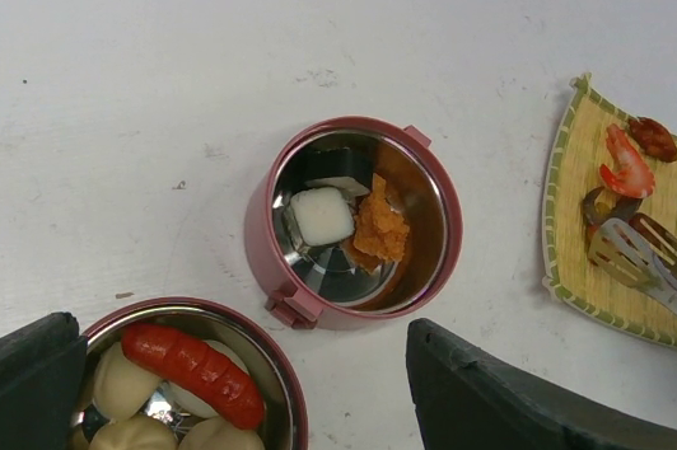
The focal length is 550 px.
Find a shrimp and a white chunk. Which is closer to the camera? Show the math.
Shrimp: at (633, 181), depth: about 49.0 cm
White chunk: at (317, 205), depth: about 40.3 cm
Compare the depths: 40.3 < 49.0
Answer: white chunk
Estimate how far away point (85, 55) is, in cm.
42.0
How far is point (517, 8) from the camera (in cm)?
53.7
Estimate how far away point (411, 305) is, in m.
0.37
